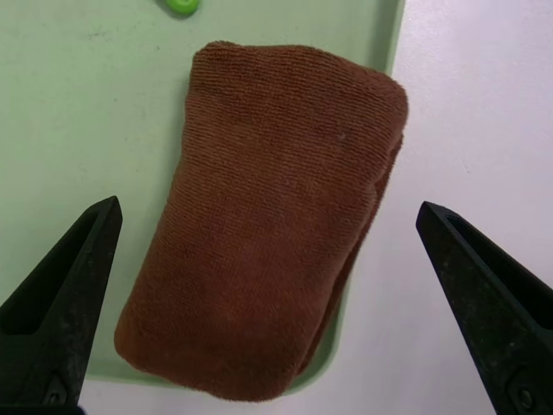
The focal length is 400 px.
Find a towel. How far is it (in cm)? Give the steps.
Location: (268, 216)
Edge pixels: (213, 394), (312, 47)
Apparent size = sqrt((312 - 213)^2 + (394 - 47)^2) = 361 px
Physical size ≈ 12.5 cm
Distance = focal length * physical size / apparent size = 400 * 12.5 / 361 = 13.9 cm
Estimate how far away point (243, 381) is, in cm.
14.5
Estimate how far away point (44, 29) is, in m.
0.167
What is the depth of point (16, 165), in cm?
18.1
